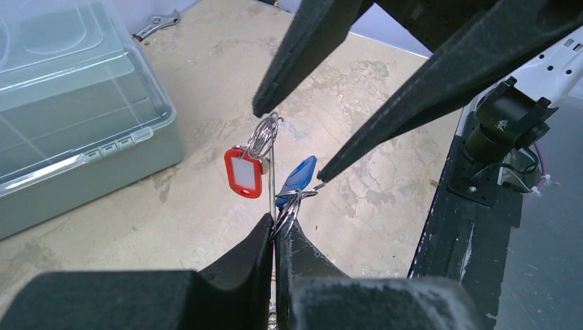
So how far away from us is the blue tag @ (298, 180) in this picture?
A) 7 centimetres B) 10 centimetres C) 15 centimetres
C
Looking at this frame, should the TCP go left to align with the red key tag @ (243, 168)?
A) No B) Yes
B
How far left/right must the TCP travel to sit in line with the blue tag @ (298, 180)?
right: 1 centimetre
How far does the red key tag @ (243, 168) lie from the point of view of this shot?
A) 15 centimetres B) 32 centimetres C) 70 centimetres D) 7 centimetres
A
